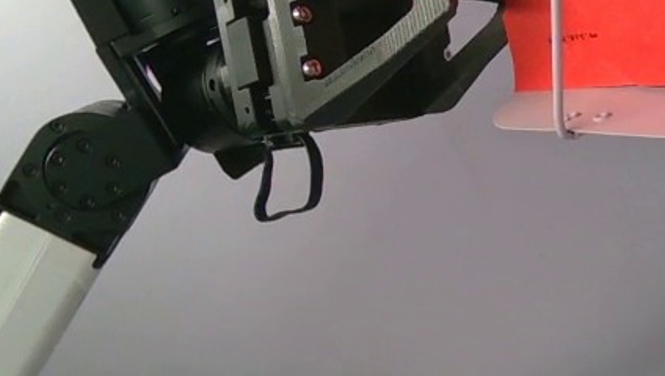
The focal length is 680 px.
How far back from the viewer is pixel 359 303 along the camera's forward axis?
0.73 meters

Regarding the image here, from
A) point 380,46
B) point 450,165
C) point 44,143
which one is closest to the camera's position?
point 380,46

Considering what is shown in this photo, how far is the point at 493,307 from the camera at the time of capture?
742mm

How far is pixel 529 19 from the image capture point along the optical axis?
0.24 meters

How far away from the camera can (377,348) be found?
0.75 meters

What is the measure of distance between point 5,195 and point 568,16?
0.946ft

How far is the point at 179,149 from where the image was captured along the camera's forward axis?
0.36 m

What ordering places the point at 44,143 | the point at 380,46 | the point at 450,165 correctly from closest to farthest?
the point at 380,46
the point at 44,143
the point at 450,165

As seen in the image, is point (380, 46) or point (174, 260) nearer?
point (380, 46)

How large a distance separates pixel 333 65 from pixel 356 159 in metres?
0.43

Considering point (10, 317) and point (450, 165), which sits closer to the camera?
point (10, 317)

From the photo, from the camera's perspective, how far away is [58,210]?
0.36 m

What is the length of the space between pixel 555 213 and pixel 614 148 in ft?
0.32

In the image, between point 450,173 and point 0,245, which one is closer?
point 0,245

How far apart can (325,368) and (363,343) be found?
4.9 centimetres

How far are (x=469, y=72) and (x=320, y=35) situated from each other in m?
0.07

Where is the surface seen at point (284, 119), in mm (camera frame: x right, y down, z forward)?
(-17, -27, 271)

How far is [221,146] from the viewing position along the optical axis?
35.4cm

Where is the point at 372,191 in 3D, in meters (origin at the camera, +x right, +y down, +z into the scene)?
(0.044, 0.004, 0.705)

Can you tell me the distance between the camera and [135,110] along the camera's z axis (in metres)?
0.35

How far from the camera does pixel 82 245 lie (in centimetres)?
37.0

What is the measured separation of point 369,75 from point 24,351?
0.795 ft

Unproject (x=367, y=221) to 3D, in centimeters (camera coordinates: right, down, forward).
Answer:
(4.0, 3.5, 71.3)
